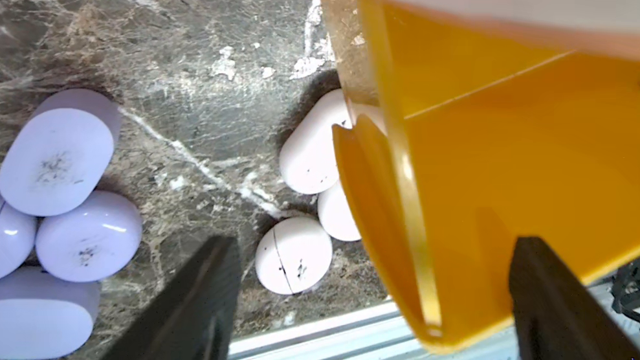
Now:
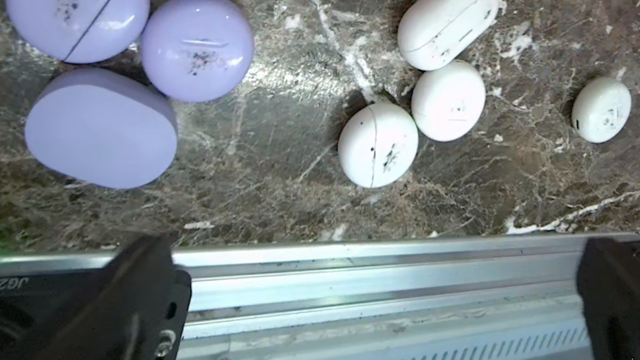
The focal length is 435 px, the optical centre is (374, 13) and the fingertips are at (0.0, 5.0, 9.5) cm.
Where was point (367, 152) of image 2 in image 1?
[277, 271]
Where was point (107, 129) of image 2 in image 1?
[27, 325]
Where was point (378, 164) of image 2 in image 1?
[291, 277]
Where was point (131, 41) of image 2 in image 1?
[27, 254]
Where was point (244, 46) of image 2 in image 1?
[131, 224]
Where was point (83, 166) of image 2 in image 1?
[21, 350]
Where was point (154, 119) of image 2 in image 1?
[64, 306]
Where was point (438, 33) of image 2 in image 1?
[310, 165]
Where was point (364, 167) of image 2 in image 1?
[278, 282]
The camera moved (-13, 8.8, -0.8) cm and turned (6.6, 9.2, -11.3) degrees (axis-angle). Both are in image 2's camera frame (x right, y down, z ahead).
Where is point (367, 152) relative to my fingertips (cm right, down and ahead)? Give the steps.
Same point in image 1: (277, 271)
Lens distortion: small
Without the rotation = (277, 271) rotated by (-6.6, -9.2, 11.3) degrees = (126, 328)
Parallax in x = 126 - 367 = -241 px
Pixels from centre = 126 - 374 = -248 px
Depth = (focal length * move right - pixels from centre * move ahead) / parallax = (435 * (-13) - (-248) * (-0.8)) / (-241) = (-5655 - 198.4) / (-241) = -5853.4 / (-241) = 24.3 cm
Right of the camera: about -0.4 cm
Down from the camera: about 7.3 cm
Offset = (right, down, depth) - fingertips = (-0.4, 7.3, 24.3) - (0.0, 5.0, 9.5) = (-0.4, 2.3, 14.8) cm
Between the fingers? no
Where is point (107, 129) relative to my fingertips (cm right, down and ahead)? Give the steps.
Same point in image 1: (27, 325)
Lens distortion: small
Without the rotation = (27, 325) rotated by (-6.6, -9.2, 11.3) degrees = (-233, 371)
Parallax in x = -233 - 107 = -340 px
Pixels from centre = -233 - 374 = -607 px
Depth = (focal length * move right - pixels from centre * move ahead) / parallax = (435 * (-13) - (-607) * (-0.8)) / (-340) = (-5655 - 485.6) / (-340) = -6140.6 / (-340) = 18.1 cm
Right of the camera: about -11.1 cm
Down from the camera: about 4.5 cm
Offset = (right, down, depth) - fingertips = (-11.1, 4.5, 18.1) - (0.0, 5.0, 9.5) = (-11.1, -0.5, 8.6) cm
Between the fingers? no
